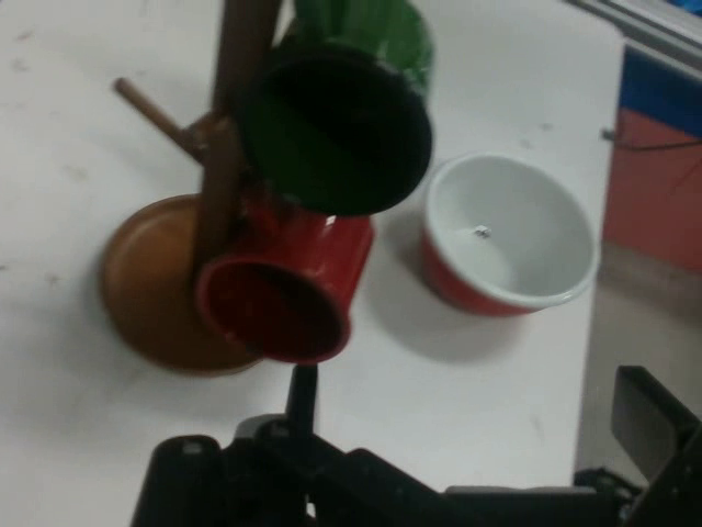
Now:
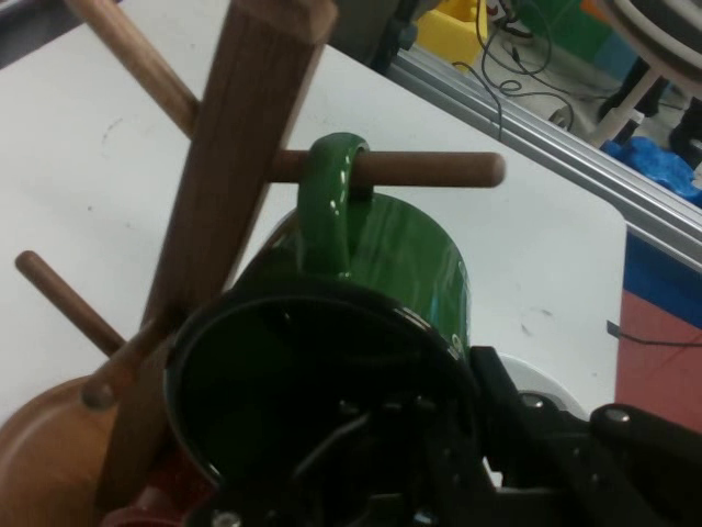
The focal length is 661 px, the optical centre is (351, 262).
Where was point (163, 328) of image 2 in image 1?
[222, 109]
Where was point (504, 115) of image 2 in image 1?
out of view
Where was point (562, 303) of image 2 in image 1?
[558, 116]
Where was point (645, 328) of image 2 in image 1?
[658, 148]
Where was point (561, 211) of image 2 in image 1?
[558, 34]
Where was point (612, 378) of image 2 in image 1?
[604, 174]
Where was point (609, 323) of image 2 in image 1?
[602, 130]
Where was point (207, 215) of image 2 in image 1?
[241, 16]
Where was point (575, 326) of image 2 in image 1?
[570, 135]
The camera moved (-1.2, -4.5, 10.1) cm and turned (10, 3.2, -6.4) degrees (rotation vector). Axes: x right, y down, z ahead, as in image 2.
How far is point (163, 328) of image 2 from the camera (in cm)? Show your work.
In image 1: (222, 109)
Lens distortion: small
Corrected for the turn = (222, 109) rotated by (-10, -3.2, 6.4) degrees = (198, 211)
Disparity in y = 211 − 328 = -117 px
Pixels from centre = 211 − 262 = -51 px
Depth = (focal length × move down − pixels from centre × move ahead) ÷ disparity = (661 × (-4.5) − (-51) × 10.1) ÷ (-117) = (-2974.5 − (-515.1)) ÷ (-117) = -2459.4 ÷ (-117) = 21.0 cm
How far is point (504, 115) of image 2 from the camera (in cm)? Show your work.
In image 1: out of view, so can't triangulate
Depth ≈ 92.9 cm
